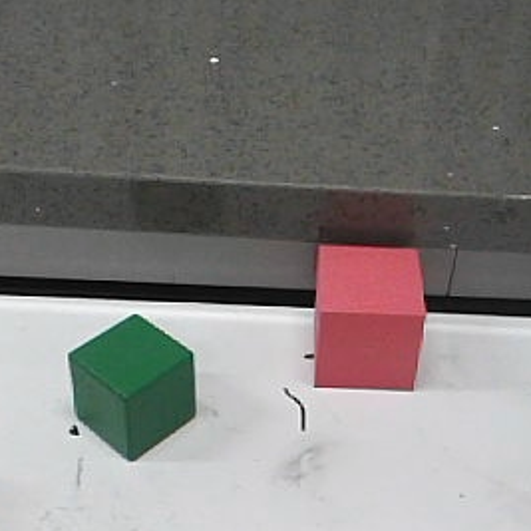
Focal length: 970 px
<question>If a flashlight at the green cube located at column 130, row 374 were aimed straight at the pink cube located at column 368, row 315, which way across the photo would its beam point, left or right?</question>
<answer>right</answer>
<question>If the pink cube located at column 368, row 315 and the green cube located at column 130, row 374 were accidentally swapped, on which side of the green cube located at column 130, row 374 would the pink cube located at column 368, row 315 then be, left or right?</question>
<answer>left</answer>
